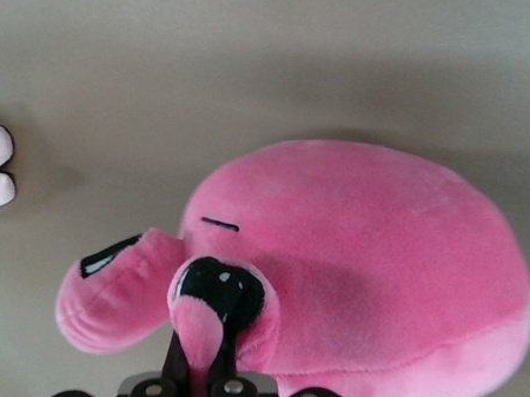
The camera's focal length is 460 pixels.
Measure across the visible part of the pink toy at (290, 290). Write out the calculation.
Real size ≈ 23.6 cm
Endpoints: (57, 318), (524, 262)
Size in pixels = √((524 − 57)² + (318 − 262)²) = 470 px
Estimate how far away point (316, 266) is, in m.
0.203
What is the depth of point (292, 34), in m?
0.348
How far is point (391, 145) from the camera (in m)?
0.334
